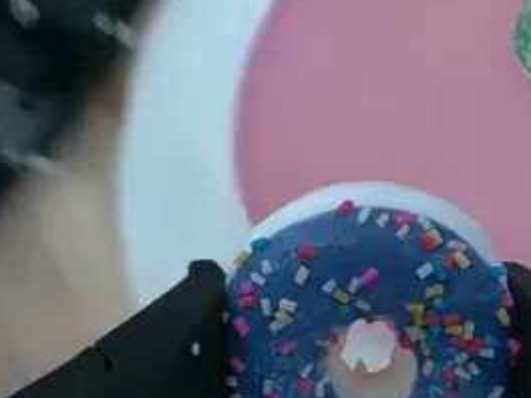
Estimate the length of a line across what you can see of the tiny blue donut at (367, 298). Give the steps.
Real size ≈ 4.0 cm
Edge pixels: (230, 351), (515, 351)
Size in pixels = 515 - 230 = 285 px
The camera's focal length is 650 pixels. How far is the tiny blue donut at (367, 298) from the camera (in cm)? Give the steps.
Distance from the camera = focal length · real size / size in pixels = 650 · 4.0 / 285 = 9.1 cm
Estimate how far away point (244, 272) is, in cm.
9.2
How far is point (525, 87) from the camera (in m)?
0.251
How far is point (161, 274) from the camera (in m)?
0.341
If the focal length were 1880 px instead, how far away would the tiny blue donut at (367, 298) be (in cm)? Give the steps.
Distance from the camera = focal length · real size / size in pixels = 1880 · 4.0 / 285 = 26.4 cm
